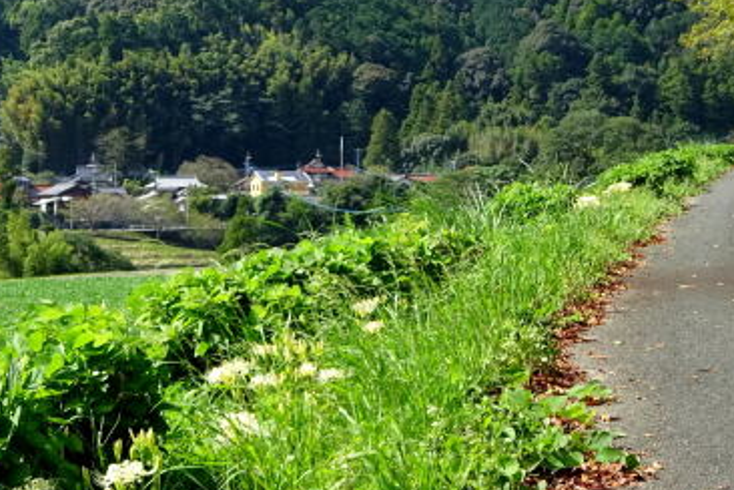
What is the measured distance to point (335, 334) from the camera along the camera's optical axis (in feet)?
18.5

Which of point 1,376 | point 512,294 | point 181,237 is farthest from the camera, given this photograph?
point 181,237

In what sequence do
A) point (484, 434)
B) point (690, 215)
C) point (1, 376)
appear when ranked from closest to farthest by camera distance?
point (1, 376) → point (484, 434) → point (690, 215)

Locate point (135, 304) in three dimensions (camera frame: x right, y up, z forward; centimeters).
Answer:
(-116, -30, 597)

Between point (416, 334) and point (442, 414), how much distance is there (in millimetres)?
1074

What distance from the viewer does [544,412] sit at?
15.6 ft

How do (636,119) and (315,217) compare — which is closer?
(315,217)

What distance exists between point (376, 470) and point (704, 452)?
153 centimetres

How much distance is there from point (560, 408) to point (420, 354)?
0.64 m

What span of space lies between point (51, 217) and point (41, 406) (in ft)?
253

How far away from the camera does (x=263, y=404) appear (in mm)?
4464

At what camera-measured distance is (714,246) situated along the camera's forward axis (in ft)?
40.8

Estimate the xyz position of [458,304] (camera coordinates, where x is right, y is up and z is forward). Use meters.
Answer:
(0.47, -0.31, 6.19)

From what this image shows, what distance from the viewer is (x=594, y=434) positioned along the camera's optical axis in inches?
184

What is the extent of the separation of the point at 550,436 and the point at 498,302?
2.05 m

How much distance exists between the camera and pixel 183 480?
4.11 m

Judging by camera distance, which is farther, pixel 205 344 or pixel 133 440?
pixel 205 344

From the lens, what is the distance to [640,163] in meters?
21.3

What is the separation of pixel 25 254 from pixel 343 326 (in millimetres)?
51937

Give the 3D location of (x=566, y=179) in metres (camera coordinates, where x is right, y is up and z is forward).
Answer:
(2.00, 0.65, 12.28)

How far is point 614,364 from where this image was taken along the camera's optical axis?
20.7ft

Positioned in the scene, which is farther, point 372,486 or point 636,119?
point 636,119

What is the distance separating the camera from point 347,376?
190 inches
